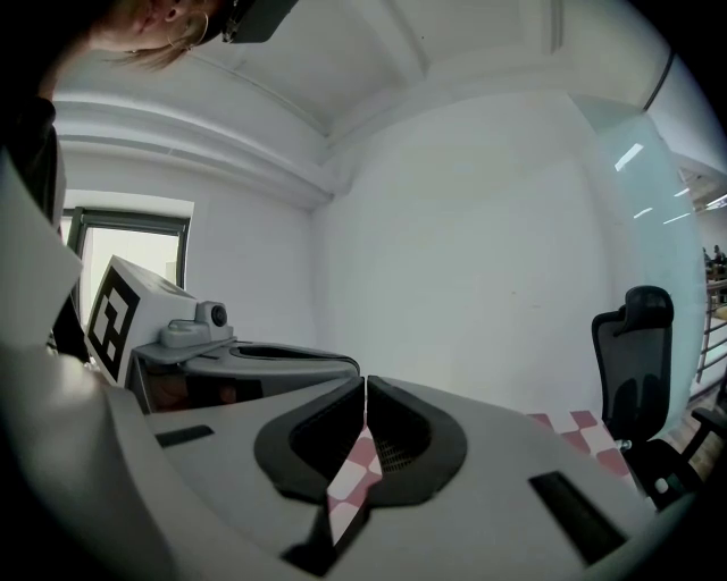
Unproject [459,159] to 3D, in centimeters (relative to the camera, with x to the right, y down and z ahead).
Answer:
(61.5, -85.1, 86.3)

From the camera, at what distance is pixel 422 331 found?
1066 mm

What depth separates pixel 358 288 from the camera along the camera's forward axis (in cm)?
134.0

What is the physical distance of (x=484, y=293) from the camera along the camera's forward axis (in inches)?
33.58

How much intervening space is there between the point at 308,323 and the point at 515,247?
66.50 inches

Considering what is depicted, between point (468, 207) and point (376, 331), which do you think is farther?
point (376, 331)

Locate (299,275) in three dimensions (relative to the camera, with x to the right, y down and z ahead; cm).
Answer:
(-60.9, -14.8, 154.9)

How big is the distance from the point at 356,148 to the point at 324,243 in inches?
38.50

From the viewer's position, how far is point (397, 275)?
3.794 feet

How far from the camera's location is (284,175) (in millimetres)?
1151

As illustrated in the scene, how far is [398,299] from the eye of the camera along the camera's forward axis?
115.5 cm

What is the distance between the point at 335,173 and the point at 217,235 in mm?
1198

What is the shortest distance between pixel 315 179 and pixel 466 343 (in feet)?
5.42

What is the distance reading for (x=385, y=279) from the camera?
3.958 feet

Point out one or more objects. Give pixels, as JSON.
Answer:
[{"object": "checked cloth", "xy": [354, 476]}]

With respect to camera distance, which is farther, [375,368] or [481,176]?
[375,368]

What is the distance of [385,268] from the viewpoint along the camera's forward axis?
1.20 meters
